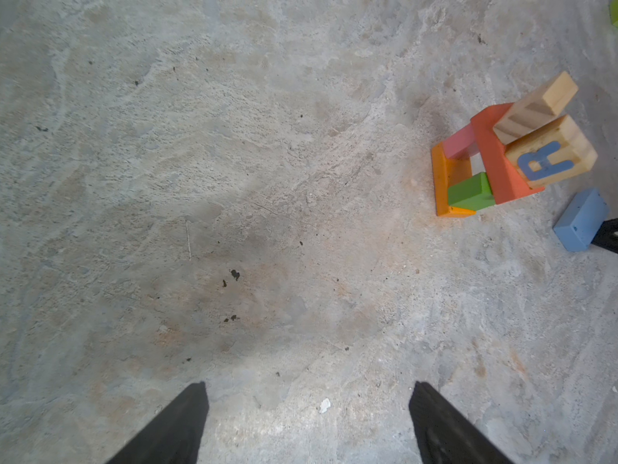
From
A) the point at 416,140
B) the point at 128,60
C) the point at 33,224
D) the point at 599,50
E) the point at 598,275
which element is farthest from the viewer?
the point at 599,50

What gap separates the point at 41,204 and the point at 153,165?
61 millimetres

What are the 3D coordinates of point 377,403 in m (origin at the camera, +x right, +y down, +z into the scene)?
(0.050, 0.117, 0.183)

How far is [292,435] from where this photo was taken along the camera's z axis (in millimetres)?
164

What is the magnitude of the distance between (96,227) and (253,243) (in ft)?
0.299

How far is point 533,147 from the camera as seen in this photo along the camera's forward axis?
0.158 meters

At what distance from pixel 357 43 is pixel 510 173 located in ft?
0.520

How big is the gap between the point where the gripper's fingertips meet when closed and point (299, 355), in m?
0.086

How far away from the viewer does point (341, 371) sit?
0.180m

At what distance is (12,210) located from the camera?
14.6 centimetres

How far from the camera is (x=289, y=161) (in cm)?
19.6

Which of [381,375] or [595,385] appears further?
[595,385]

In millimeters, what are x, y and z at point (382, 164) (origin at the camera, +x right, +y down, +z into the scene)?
(61, -51, 218)

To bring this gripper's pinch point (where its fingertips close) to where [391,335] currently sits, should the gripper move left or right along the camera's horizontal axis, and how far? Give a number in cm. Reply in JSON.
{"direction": "right", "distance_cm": 6.4}

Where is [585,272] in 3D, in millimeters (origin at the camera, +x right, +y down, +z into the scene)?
(287, 39, 267)

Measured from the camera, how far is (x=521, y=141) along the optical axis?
164 mm

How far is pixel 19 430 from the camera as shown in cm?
12.9

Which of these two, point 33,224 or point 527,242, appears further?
point 527,242

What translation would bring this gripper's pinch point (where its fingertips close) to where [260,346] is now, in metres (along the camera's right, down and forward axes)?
(-0.031, 0.015, 0.077)

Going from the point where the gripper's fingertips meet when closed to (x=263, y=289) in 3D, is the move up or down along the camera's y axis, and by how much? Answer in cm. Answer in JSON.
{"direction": "up", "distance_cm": 1.9}

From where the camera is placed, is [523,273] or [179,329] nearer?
[179,329]

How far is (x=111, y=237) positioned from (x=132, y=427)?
103 mm

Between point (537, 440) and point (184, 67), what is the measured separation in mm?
398

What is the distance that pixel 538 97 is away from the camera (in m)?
0.149

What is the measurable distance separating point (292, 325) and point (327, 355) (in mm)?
32

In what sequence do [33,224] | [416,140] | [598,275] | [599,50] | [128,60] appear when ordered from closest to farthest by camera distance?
[33,224], [128,60], [416,140], [598,275], [599,50]

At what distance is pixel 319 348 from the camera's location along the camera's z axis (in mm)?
178
